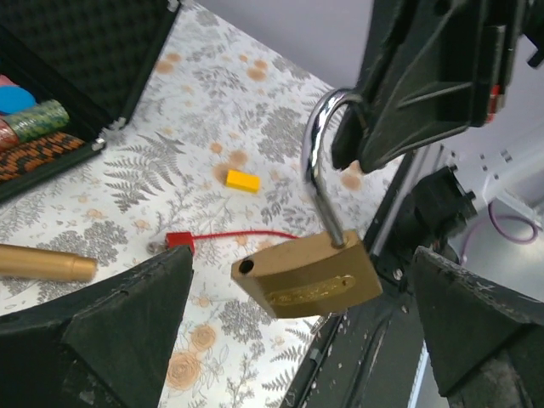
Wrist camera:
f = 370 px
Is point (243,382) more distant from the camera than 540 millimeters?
No

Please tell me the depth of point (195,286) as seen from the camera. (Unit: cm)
46.2 centimeters

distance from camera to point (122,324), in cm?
9.7 centimeters

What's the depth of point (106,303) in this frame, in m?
0.090 meters

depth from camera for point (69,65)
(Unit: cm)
54.5 centimeters

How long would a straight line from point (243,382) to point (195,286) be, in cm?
12.7 centimeters

